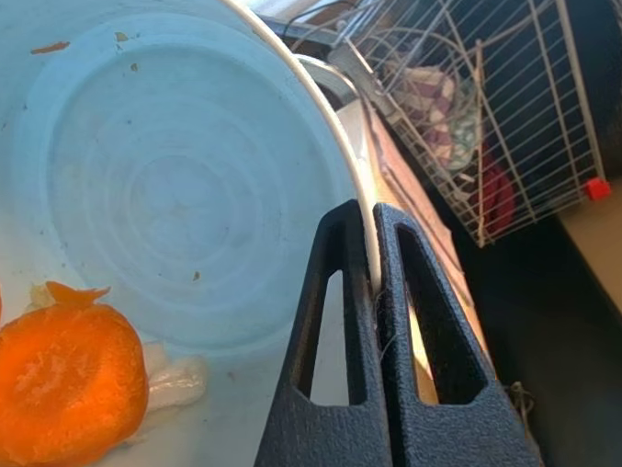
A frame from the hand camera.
| the surface at x=455, y=22 vs the surface at x=232, y=194 depth delta (cm) | 76.7 |
| real distance the surface at x=232, y=194 to the surface at x=455, y=22 (cm) | 86.9 |
| the surface at x=537, y=240 to the surface at x=224, y=371 depth separation (cm) | 94.2 |
| the surface at x=163, y=198 / the surface at x=265, y=313 distance (cm) | 4.6 |
